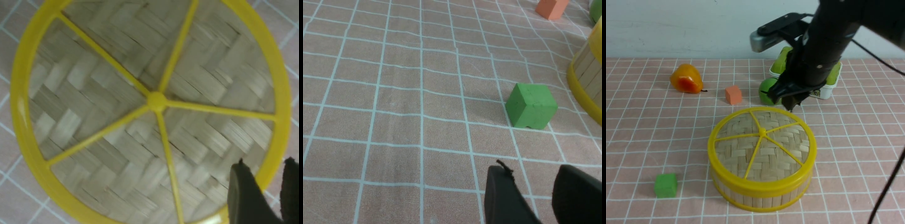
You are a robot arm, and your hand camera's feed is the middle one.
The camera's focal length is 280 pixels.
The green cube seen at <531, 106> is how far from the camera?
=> Around 26.2 cm.
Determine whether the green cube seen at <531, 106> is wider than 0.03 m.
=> Yes.
